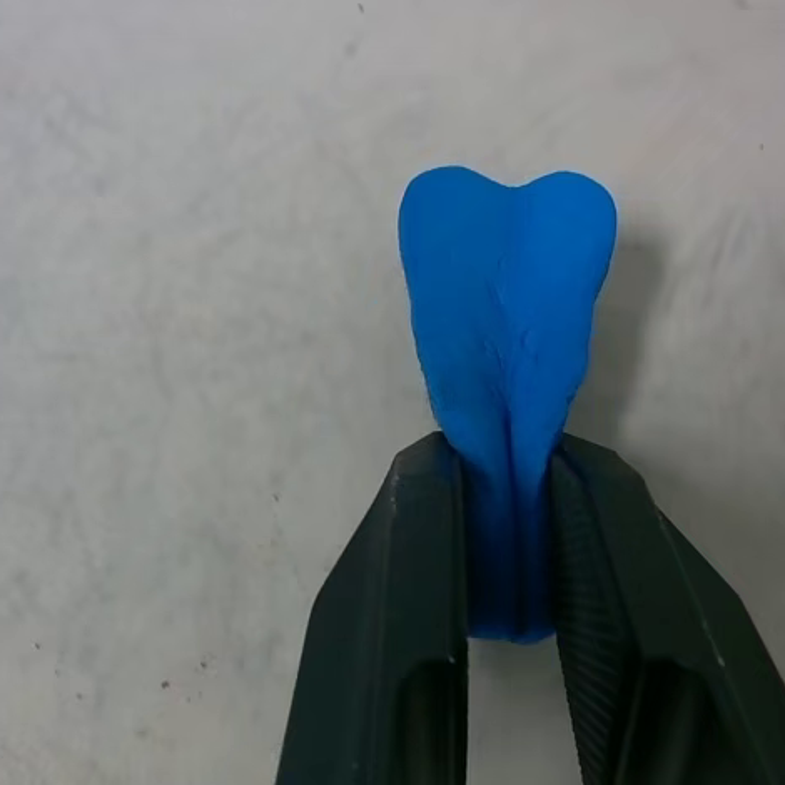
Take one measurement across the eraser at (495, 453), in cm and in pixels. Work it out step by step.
Actual size: about 6.4 cm
Opposite edges: (485, 636), (510, 186)
Size in the image = sqrt((510 - 485)^2 + (636 - 186)^2) = 451 px
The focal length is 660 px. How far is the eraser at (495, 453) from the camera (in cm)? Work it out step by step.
Distance from the camera = focal length * actual size / size in the image = 660 * 6.4 / 451 = 9.4 cm
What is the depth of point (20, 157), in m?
0.14
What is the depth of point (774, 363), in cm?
11.2
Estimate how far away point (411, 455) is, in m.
0.09
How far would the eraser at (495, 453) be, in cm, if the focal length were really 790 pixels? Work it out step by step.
Distance from the camera = focal length * actual size / size in the image = 790 * 6.4 / 451 = 11.2 cm
